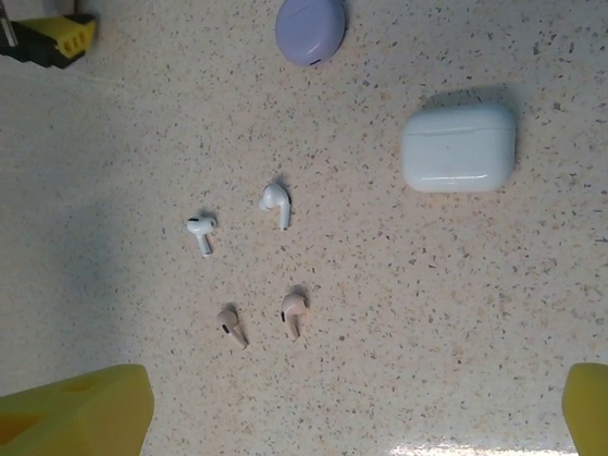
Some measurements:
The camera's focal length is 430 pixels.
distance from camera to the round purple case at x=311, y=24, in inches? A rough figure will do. 10
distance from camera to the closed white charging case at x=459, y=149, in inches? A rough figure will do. 8
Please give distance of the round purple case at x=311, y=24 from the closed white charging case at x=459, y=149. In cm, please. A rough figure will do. 13
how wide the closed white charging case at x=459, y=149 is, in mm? 58
